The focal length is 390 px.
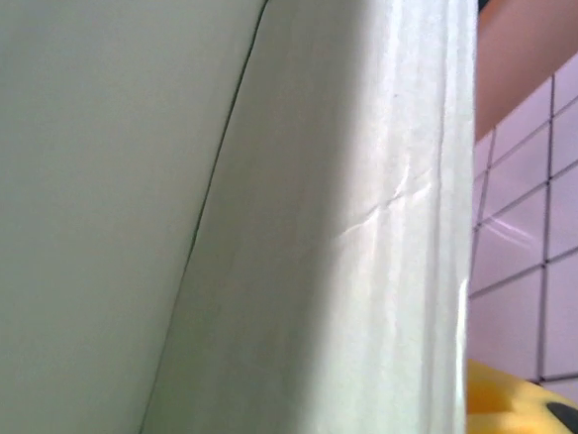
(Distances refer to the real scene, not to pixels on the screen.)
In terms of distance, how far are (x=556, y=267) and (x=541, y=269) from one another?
1.5 centimetres

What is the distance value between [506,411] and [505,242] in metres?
0.37

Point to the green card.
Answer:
(279, 227)

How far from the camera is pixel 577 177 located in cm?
33.3

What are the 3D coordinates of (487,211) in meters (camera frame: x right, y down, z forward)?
(0.232, -0.006, 0.452)

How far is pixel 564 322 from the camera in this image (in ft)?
0.87

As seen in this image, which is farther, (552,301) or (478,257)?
(478,257)

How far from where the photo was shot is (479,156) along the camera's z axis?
1.838ft

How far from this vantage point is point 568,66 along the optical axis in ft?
1.48

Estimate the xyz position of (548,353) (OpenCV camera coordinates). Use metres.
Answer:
(0.180, 0.094, 0.265)

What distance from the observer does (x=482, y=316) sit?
1.169 feet

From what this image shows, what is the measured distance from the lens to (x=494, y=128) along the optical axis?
1.848 feet

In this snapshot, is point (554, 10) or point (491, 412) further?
point (554, 10)

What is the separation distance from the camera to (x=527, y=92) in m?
0.52

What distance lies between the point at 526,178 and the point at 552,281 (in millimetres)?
154

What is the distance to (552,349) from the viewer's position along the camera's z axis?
0.867ft

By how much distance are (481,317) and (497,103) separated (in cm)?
38.2

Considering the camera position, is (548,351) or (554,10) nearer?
(548,351)
